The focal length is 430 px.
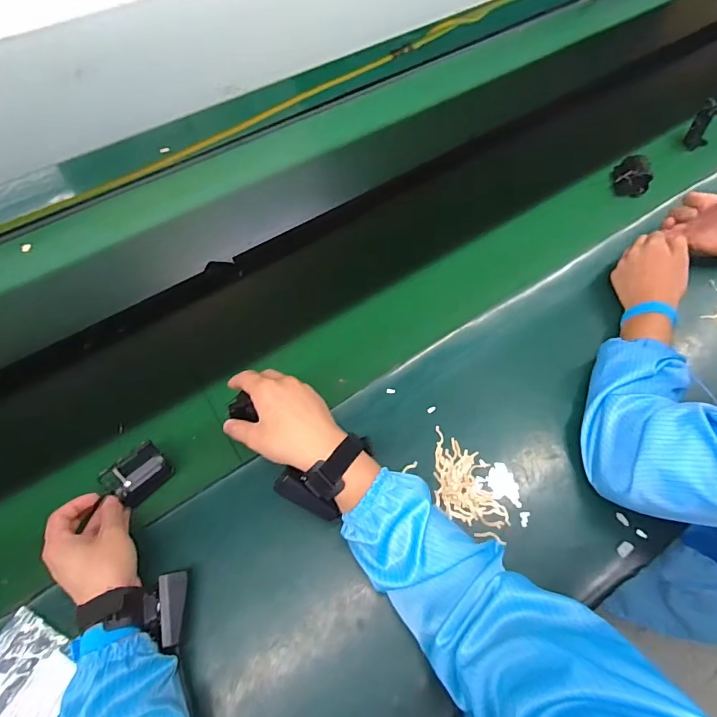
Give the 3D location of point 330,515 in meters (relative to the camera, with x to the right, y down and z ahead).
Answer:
(-0.029, 0.161, 0.443)

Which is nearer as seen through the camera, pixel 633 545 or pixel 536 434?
pixel 633 545

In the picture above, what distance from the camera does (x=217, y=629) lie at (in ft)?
1.50

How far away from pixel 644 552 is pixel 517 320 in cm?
31.7

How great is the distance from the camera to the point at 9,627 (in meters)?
0.46

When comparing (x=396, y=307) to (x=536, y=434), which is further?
(x=396, y=307)

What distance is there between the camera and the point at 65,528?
447 millimetres

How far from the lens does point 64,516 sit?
46.7cm

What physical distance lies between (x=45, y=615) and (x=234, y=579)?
7.94 inches

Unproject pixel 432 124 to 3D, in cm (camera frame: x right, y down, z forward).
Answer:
(17.3, -54.8, 101.0)

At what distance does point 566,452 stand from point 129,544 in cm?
52.7

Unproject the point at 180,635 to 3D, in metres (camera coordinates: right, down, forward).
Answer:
(-0.183, 0.284, 0.444)

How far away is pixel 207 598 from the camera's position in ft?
1.54

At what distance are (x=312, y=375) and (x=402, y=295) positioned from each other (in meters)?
0.23

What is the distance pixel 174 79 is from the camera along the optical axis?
49.8 cm

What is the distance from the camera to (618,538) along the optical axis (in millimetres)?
494

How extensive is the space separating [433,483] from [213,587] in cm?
27.6

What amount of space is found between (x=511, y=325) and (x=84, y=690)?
24.24 inches

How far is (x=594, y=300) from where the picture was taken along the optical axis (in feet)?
2.12

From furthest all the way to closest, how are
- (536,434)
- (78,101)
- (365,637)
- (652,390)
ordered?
(536,434), (652,390), (365,637), (78,101)

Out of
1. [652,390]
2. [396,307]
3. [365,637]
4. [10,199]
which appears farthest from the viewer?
[10,199]

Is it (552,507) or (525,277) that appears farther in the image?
(525,277)

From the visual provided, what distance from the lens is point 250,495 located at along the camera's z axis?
20.66 inches
